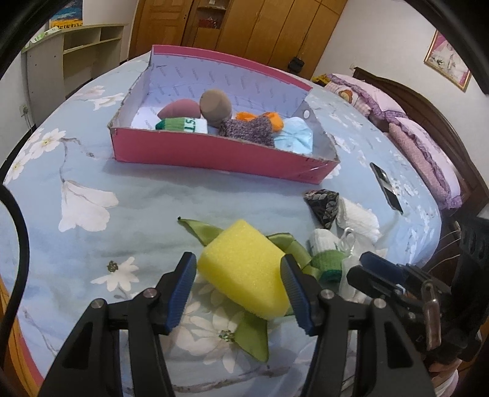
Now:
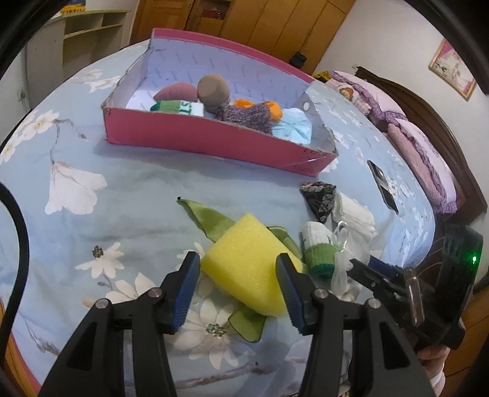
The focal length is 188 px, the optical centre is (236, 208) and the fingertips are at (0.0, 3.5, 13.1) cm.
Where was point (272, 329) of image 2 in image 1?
[276, 335]
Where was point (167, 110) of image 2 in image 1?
[173, 128]
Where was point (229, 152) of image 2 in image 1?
[234, 166]
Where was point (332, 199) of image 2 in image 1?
[336, 205]
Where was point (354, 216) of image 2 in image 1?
[358, 220]
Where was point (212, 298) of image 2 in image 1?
[224, 307]
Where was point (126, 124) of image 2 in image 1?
[133, 143]
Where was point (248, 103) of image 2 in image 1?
[250, 116]
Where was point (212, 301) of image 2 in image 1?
[224, 309]
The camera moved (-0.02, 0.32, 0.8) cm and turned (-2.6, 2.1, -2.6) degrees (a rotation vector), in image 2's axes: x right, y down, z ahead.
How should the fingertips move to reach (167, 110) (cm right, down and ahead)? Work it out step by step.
Match in image 1: (173, 128)
Lens distortion: too large to triangulate
Estimated depth ~ 15.4 cm
Right of the camera ~ -6.6 cm
Down from the camera ~ -9.5 cm
Offset = (right, down, depth) - fingertips = (-6.6, -9.5, 15.4) - (0.0, 3.5, 13.1) = (-6.6, -13.0, 2.3) cm
Would closing now pinch that exact spot? no
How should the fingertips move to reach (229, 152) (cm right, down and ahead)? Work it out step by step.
Match in image 1: (234, 166)
Lens distortion: small
Corrected for the turn = (234, 166) rotated by (2.6, -2.1, 2.6) degrees = (229, 157)
Disparity in y = 157 - 152 = 5 px, too small to triangulate
Estimated depth ~ 19.2 cm
Right of the camera ~ -0.7 cm
Down from the camera ~ -5.9 cm
Offset = (right, down, depth) - fingertips = (-0.7, -5.9, 19.2) - (0.0, 3.5, 13.1) = (-0.7, -9.4, 6.1) cm
Would closing now pinch that exact spot? no
